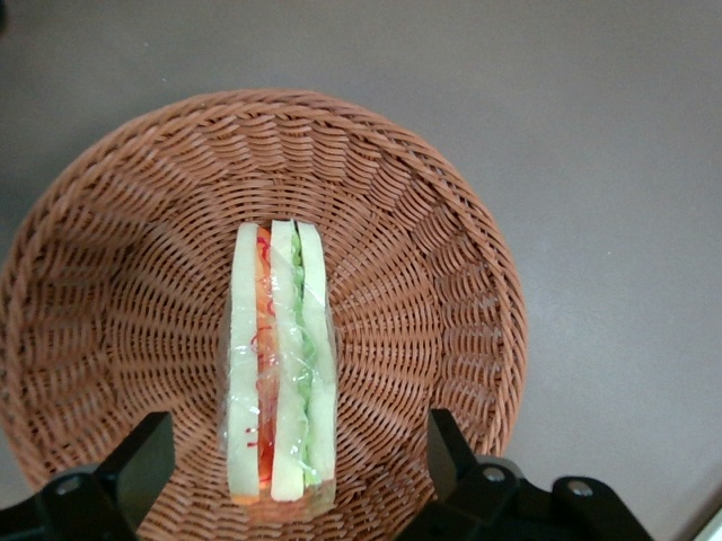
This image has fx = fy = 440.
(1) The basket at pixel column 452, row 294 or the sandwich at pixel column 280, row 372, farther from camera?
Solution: basket
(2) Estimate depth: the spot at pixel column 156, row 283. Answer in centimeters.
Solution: 27.0
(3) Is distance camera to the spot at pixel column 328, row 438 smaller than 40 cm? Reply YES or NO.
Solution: YES
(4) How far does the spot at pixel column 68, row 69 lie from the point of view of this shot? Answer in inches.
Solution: 10.6
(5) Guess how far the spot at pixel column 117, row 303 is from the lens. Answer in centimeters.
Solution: 27.0
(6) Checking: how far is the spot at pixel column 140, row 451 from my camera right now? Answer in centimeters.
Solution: 12.6
